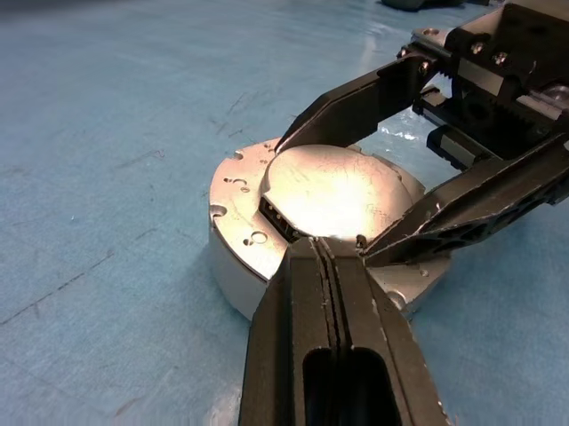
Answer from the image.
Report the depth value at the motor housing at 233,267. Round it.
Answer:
Roughly 0.12 m
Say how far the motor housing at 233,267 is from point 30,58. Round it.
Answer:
Roughly 0.30 m
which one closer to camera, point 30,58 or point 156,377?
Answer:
Point 156,377
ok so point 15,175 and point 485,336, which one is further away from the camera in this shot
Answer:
Point 15,175
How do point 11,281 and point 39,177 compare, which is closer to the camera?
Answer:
Point 11,281
